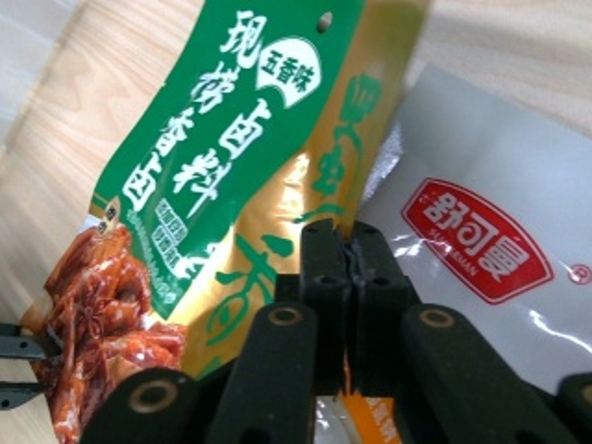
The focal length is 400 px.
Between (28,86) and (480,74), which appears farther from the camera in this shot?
(28,86)

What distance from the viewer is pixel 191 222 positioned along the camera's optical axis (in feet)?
0.497

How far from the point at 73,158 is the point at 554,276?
0.770 ft

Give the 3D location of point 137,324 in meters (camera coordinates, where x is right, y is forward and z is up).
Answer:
(-0.061, 0.155, -0.040)

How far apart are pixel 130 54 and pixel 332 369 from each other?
8.18 inches

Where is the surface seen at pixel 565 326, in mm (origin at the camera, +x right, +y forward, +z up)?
(61, 90, -24)

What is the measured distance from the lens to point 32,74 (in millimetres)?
239

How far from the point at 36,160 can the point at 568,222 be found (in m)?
0.269

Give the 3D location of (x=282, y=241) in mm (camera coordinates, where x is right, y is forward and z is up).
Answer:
(-4, 111, -5)

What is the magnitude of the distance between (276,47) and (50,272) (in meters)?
0.174

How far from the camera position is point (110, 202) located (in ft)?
0.640

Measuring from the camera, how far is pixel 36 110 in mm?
249

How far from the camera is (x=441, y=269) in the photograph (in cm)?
11.3

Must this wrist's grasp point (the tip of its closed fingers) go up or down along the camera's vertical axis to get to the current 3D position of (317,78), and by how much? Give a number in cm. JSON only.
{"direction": "up", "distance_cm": 5.1}

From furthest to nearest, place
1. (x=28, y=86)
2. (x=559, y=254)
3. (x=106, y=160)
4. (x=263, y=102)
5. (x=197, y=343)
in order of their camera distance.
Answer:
(x=28, y=86), (x=106, y=160), (x=263, y=102), (x=197, y=343), (x=559, y=254)

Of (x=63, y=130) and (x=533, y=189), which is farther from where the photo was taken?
(x=63, y=130)

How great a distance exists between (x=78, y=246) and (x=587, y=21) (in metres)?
0.232

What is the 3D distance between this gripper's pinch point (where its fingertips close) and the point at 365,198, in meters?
0.020

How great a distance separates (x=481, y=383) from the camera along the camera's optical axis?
0.172ft

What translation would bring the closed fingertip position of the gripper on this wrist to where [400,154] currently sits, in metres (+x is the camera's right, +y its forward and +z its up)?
(0.022, 0.006, 0.026)

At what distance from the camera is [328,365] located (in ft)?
0.256

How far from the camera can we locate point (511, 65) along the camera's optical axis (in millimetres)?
132

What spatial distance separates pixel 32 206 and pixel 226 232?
0.166 metres

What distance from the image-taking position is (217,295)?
137mm

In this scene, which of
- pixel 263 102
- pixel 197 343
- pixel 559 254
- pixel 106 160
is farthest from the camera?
pixel 106 160

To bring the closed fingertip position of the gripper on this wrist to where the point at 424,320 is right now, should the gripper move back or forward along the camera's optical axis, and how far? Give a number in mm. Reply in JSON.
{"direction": "back", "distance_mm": 45}

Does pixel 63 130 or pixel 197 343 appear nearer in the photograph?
pixel 197 343
